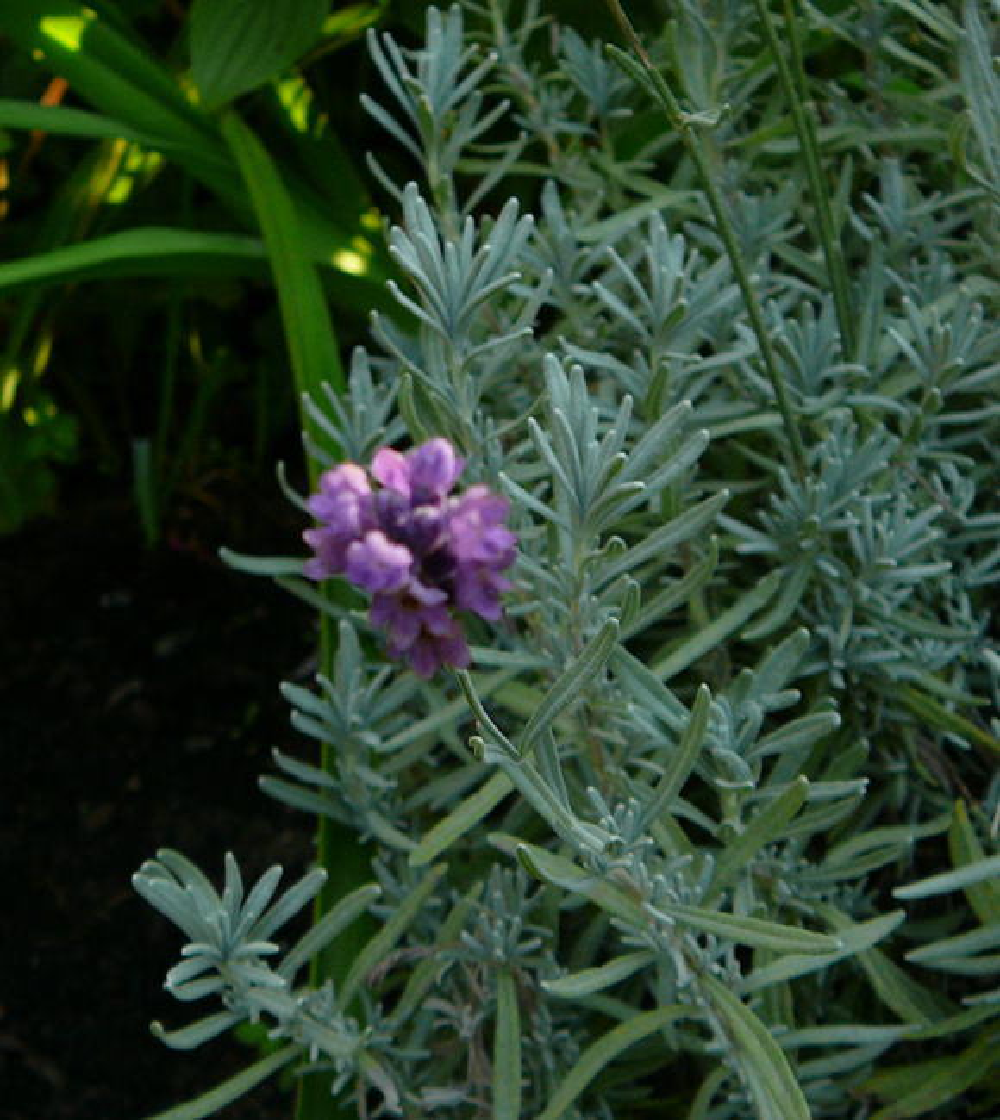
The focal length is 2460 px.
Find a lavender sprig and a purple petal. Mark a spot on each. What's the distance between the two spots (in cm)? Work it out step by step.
Lavender sprig: pixel (414, 548), depth ≈ 28.8 cm
Purple petal: pixel (343, 500), depth ≈ 28.9 cm
Offset across the image ≈ 1.0 cm
Depth offset = 28.9 − 28.8 = 0.1 cm
Total distance = √(offset across the image² + depth offset²) = √(1.0² + 0.1²) = 1.0 cm
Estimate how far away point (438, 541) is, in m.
0.289
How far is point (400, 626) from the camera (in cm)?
29.0
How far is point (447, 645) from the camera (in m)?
0.297
